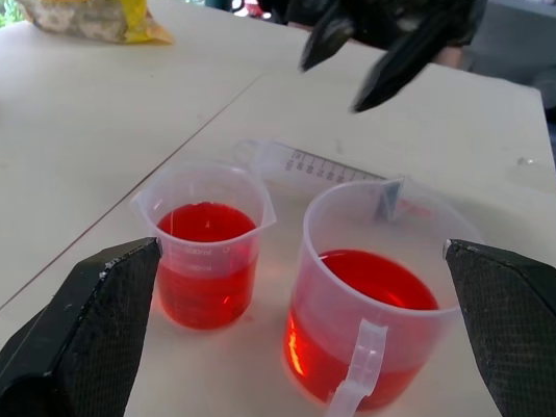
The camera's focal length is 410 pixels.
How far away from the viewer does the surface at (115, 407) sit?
0.069 m

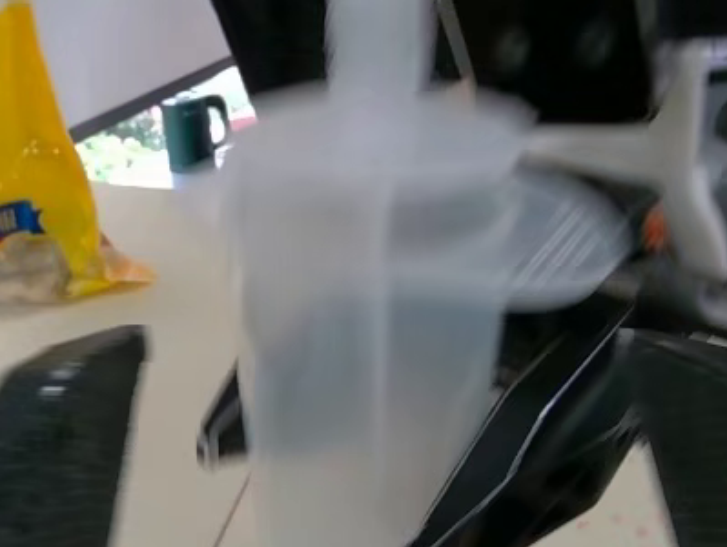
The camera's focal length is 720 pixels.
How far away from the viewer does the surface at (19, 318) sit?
0.534 m

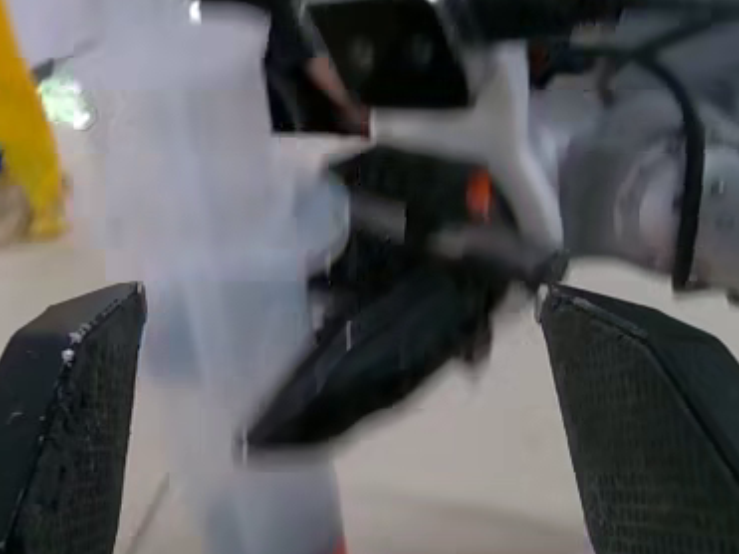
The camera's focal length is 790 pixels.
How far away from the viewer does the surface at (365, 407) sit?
0.165 m

